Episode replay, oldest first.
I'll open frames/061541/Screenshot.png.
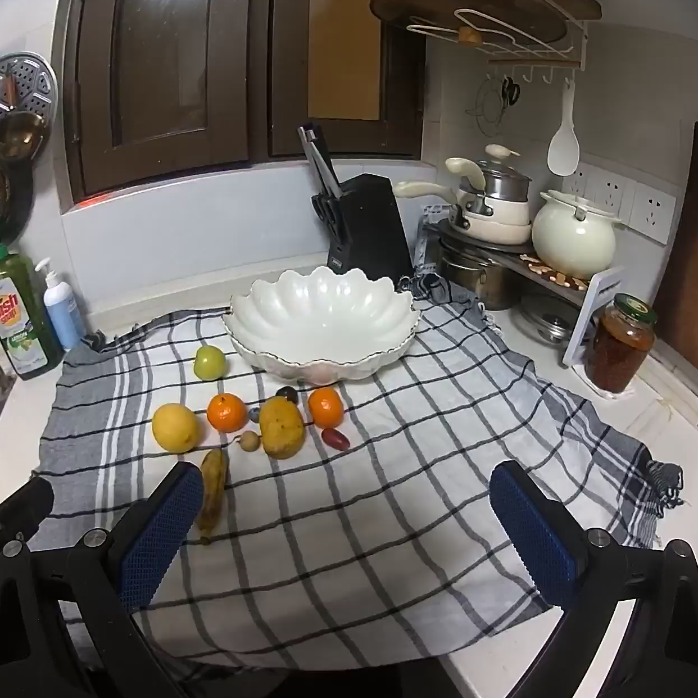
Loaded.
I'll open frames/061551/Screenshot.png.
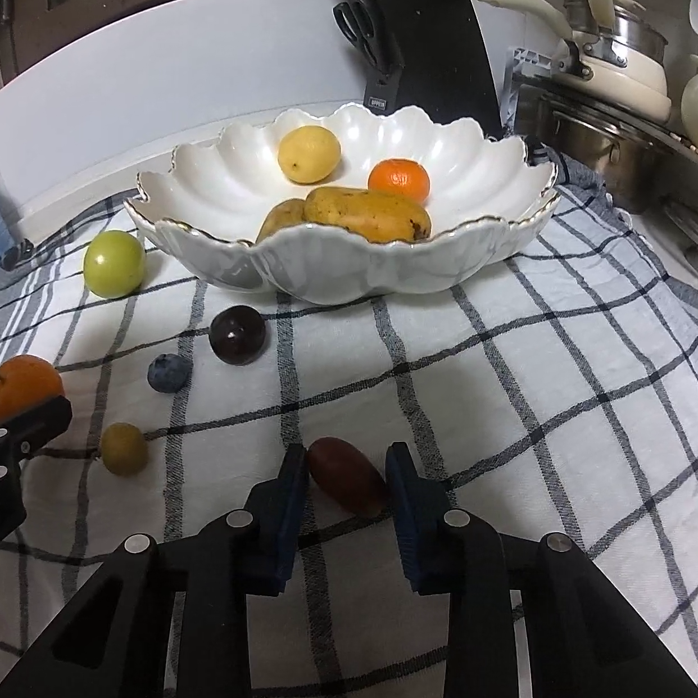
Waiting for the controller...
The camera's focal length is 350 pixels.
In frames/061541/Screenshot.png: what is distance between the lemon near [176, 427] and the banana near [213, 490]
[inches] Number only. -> 3.3
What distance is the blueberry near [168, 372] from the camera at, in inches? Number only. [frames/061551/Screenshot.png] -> 5.9
